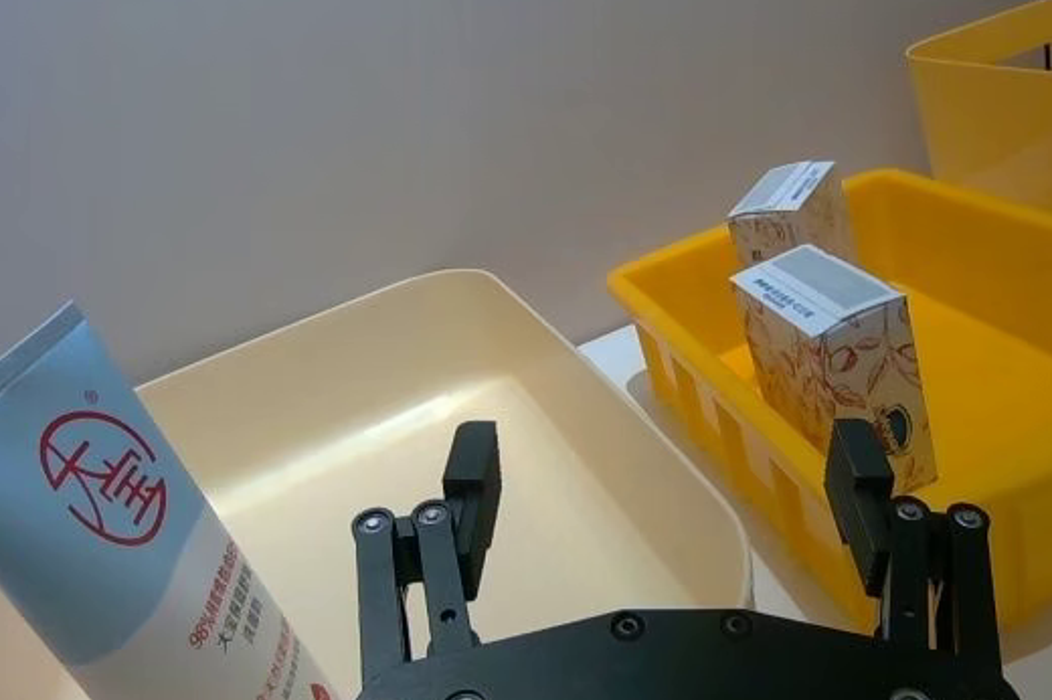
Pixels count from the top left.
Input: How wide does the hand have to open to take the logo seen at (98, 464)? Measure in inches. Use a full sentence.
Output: The real-world width of the logo seen at (98, 464) is close to 1.5 inches.
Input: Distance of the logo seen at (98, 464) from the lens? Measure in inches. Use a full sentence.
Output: The estimated depth of the logo seen at (98, 464) from the camera is 7.8 inches.
